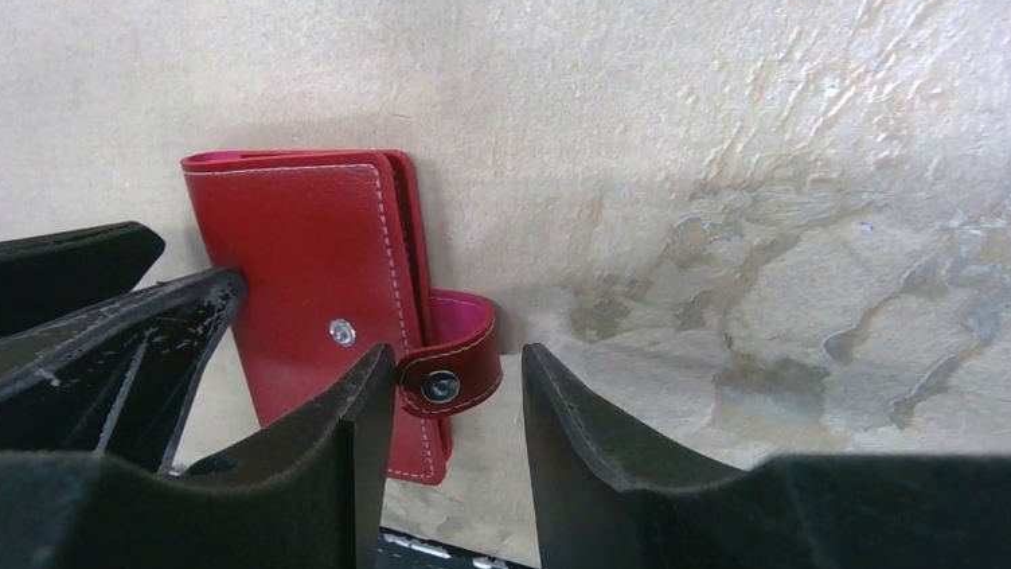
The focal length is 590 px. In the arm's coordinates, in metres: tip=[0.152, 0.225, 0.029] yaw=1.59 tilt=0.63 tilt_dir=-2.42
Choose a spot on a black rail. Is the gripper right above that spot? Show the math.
Black rail: pixel (448, 556)
Where the gripper would land: (457, 355)
Gap right in the image ≈ -0.017 m
Gap up in the image ≈ -0.106 m
Image right, in the arm's axes = (cos(yaw), sin(yaw)) = (cos(1.59), sin(1.59)) = (-0.019, 1.000)
Image up, in the arm's axes = (-sin(yaw), cos(yaw)) = (-1.000, -0.019)
Move = gap right · image right + gap up · image up = -0.017 · (-0.019, 1.000) + (-0.106) · (-1.000, -0.019) = (0.106, -0.015) m
Target = tip + move = (0.152, 0.225) + (0.106, -0.015) = (0.258, 0.210) m
Distance to move = √(0.106² + (-0.015)²) = 0.107 m
Lined up (within 0.02 m)? 0.107 ≥ 0.02, so no
